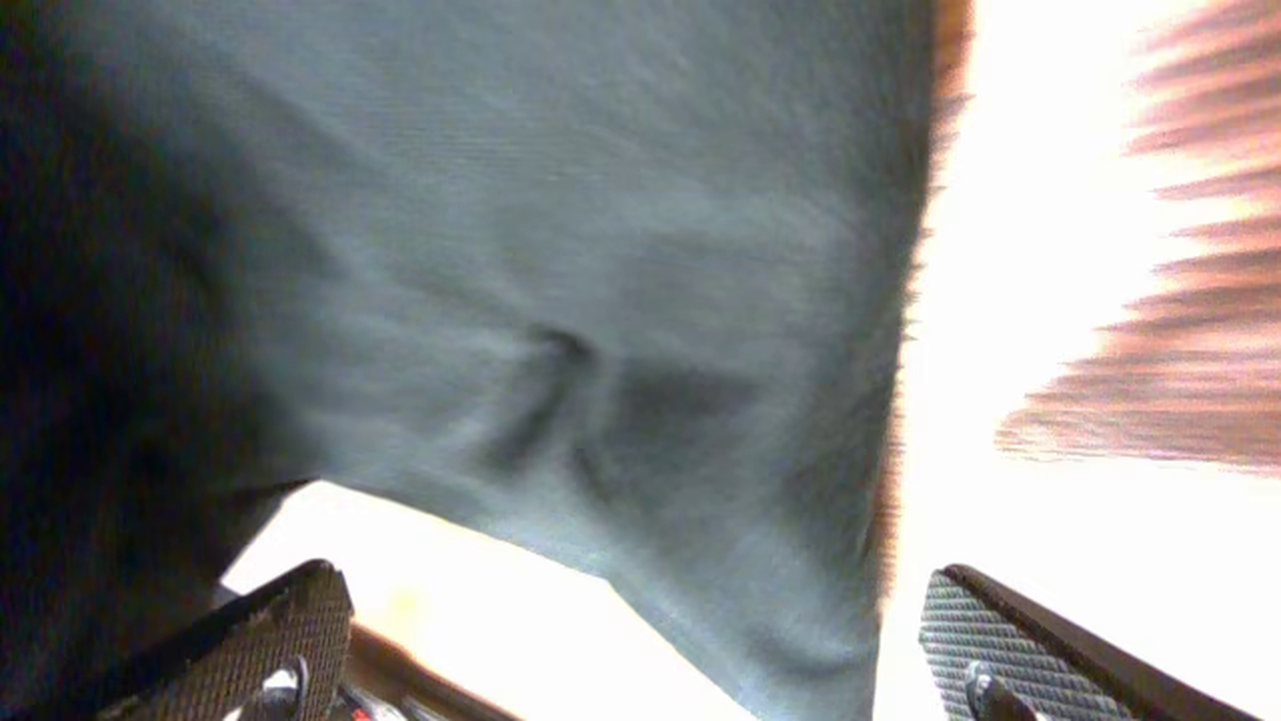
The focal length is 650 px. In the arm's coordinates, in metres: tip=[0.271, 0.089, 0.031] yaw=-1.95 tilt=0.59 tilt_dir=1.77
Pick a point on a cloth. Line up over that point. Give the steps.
Cloth: at (455, 257)
Going straight down, the gripper lands at: (742, 416)
Offset right in the picture ~ -0.068 m
Offset up in the picture ~ 0.013 m
Picture right, in the arm's axes = (cos(yaw), sin(yaw)) = (cos(-1.95), sin(-1.95)) = (-0.370, -0.929)
Picture up, in the arm's axes = (-sin(yaw), cos(yaw)) = (0.929, -0.370)
Move = offset right * picture right + offset up * picture up = -0.068 * (-0.370, -0.929) + 0.013 * (0.929, -0.370) = (0.037, 0.058) m
Target = tip + move = (0.271, 0.089) + (0.037, 0.058) = (0.308, 0.147) m
Distance to move = sqrt(0.037**2 + 0.058**2) = 0.069 m
Lined up before moving (within 0.02 m)? 0.069 >= 0.02, so no
